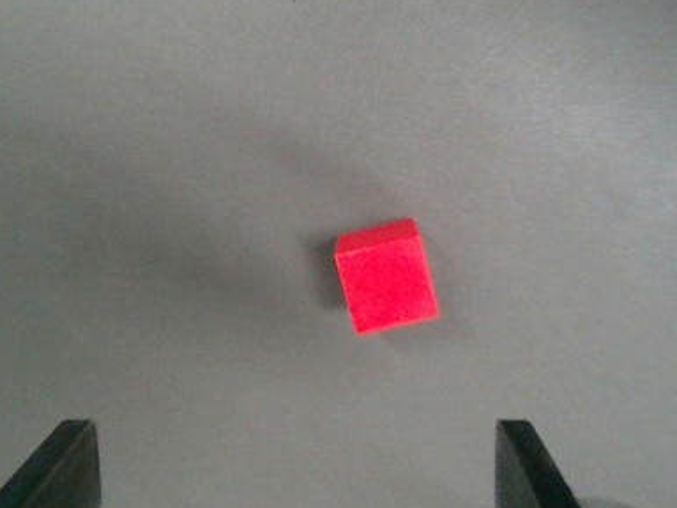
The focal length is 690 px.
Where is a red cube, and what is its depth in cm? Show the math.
Location: (384, 268)
Edges: (373, 227), (397, 327)
Apparent size = √((397 − 373)² + (327 − 227)²) = 103 px
Actual size ≈ 4.4 cm
Depth = focal length × actual size / apparent size = 690 × 4.4 / 103 = 29.5 cm
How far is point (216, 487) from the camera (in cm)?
33.0
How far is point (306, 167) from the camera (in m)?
0.307
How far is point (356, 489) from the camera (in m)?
0.328
